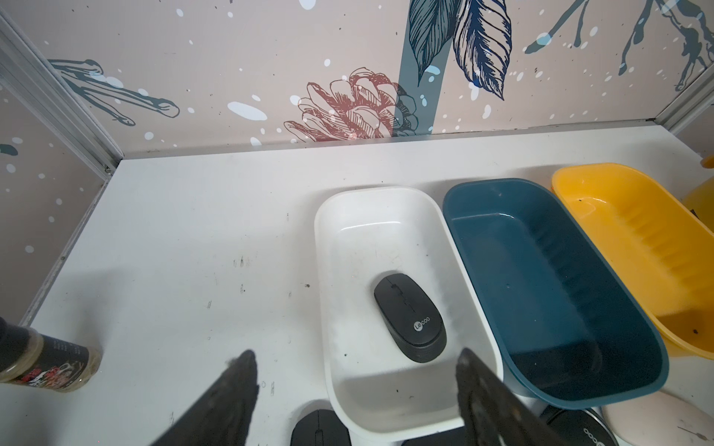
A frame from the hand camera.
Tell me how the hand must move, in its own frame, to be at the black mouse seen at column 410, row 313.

Move 6.2 cm right, 12.9 cm down and 14.4 cm forward.

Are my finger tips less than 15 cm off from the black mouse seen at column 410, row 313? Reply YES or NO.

NO

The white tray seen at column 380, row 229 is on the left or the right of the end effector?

Easy: right.

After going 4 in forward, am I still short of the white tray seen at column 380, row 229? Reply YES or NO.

YES

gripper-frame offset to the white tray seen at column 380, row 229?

In the end effector's own frame, reaching the white tray seen at column 380, row 229 takes a move of 3.8 cm right, 9.7 cm down and 26.6 cm forward.

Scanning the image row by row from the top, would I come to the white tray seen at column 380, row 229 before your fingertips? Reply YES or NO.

YES.

